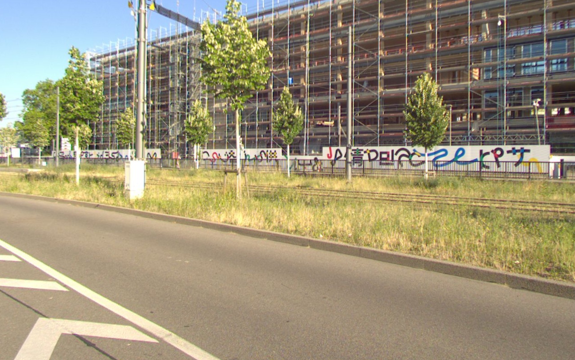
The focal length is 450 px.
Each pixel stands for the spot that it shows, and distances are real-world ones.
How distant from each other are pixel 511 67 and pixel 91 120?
37.5 metres

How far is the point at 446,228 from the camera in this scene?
29.9 ft

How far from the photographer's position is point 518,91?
41.5m

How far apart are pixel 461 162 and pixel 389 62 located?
19.9 m

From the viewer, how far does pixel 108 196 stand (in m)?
15.1

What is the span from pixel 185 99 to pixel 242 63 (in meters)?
60.8

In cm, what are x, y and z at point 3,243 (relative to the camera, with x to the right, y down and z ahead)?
(-501, 108, 796)

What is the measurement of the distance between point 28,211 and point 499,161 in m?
33.0

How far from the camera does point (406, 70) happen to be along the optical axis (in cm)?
4529

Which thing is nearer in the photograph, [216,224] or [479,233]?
[479,233]

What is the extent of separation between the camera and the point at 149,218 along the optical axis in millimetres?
10678

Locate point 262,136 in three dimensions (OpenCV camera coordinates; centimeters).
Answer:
(-335, -571, 5955)

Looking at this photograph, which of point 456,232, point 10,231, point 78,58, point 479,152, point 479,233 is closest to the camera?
point 479,233

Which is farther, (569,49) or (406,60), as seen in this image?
(406,60)

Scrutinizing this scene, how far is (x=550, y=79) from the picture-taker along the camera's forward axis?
1544 inches

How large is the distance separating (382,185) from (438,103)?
5459mm

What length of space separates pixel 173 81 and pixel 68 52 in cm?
5364

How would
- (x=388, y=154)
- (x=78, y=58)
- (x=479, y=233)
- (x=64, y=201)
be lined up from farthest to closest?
(x=388, y=154), (x=78, y=58), (x=64, y=201), (x=479, y=233)

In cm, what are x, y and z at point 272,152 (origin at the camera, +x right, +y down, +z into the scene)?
(-179, -326, 5458)

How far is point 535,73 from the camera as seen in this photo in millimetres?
38961

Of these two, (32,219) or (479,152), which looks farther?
(479,152)

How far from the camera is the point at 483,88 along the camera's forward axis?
40.8 m

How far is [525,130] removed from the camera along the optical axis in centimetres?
4040
